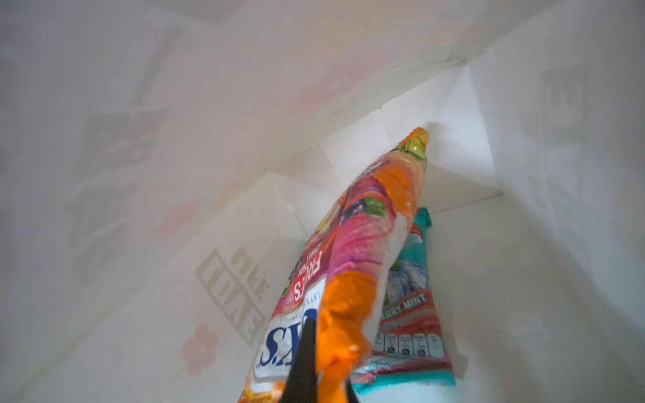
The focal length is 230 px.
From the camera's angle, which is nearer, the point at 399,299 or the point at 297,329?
the point at 297,329

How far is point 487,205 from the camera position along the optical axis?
0.640 feet

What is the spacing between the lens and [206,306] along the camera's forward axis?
0.155 meters

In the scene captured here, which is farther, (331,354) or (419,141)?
(419,141)

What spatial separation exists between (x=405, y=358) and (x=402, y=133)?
16.0cm

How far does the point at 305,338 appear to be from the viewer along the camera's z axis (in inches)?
3.13

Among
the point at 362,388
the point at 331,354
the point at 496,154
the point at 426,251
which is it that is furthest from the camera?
the point at 426,251

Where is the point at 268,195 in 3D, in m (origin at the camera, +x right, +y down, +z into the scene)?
(-0.051, -0.005, 0.234)

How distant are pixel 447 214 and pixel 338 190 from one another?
0.107 m

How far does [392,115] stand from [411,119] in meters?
0.016

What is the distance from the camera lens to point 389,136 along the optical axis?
0.656 feet

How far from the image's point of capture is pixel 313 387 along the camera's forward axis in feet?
0.204

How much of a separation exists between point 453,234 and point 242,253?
18.7cm

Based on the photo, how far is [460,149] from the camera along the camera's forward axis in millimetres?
196

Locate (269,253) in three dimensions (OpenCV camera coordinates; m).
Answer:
(-0.046, 0.047, 0.215)

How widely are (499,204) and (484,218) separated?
16 millimetres

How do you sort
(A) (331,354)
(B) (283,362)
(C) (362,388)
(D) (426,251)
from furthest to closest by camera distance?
1. (D) (426,251)
2. (C) (362,388)
3. (B) (283,362)
4. (A) (331,354)

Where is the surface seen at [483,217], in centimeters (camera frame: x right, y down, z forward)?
(14.3, 1.4, 19.4)

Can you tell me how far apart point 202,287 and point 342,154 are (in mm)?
154

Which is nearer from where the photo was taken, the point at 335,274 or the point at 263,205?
the point at 335,274

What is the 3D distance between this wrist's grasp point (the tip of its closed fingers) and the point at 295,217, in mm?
172

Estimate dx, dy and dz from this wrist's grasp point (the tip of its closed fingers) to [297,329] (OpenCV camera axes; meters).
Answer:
(-0.010, 0.002, 0.004)

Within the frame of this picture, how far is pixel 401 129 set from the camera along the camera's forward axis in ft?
0.641

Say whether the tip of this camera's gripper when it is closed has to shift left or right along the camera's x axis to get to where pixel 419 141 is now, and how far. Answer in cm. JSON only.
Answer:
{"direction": "right", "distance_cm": 6.8}

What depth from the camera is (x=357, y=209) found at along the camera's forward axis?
10.2 cm

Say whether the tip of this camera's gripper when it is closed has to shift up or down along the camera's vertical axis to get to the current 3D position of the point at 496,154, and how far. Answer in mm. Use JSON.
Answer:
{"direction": "up", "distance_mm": 85}

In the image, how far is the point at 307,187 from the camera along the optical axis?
24.3 cm
